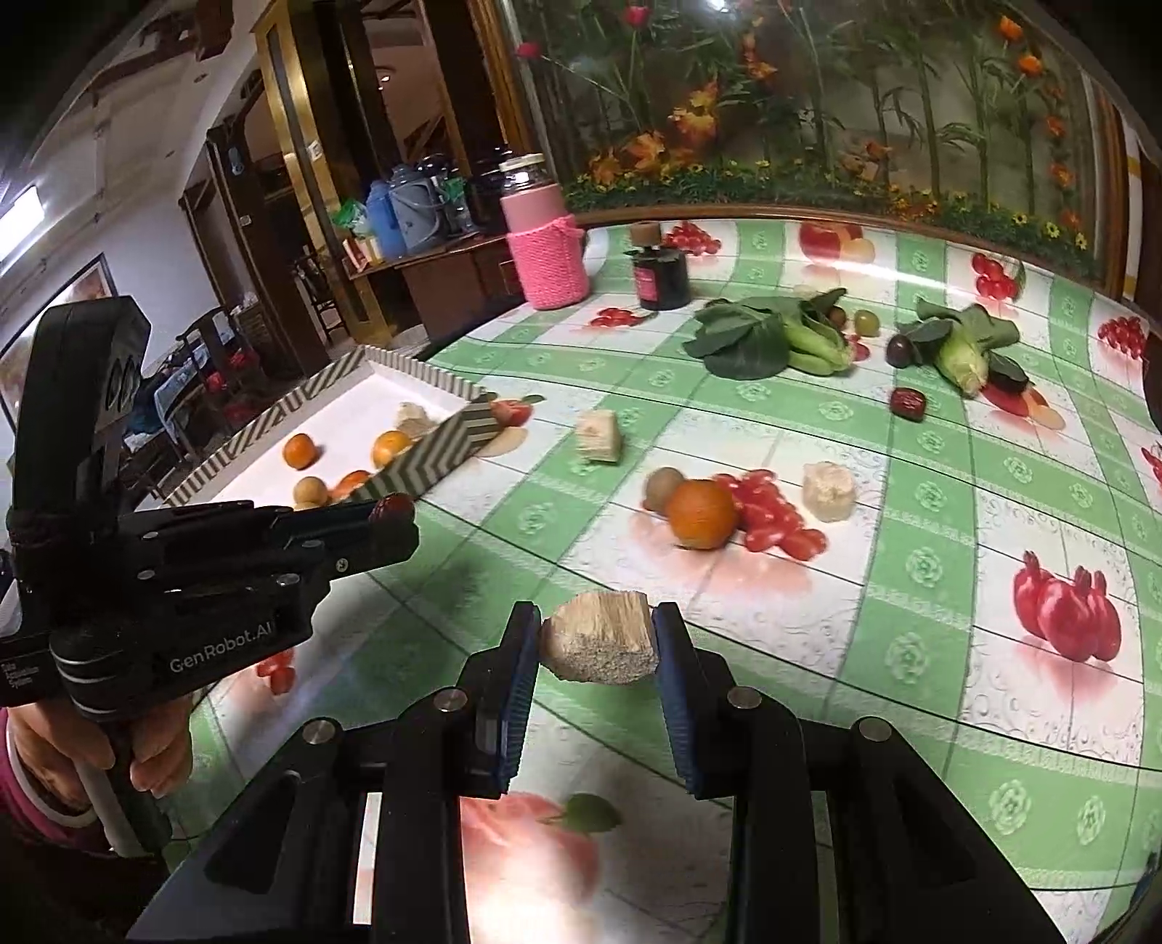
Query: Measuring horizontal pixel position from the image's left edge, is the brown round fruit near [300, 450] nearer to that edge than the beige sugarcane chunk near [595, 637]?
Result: Yes
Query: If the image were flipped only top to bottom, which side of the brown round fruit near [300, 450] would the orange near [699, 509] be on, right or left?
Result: Right
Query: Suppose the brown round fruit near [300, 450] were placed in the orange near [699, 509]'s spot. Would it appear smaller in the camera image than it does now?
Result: No
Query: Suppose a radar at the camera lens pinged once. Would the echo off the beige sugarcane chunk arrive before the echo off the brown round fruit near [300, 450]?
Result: Yes
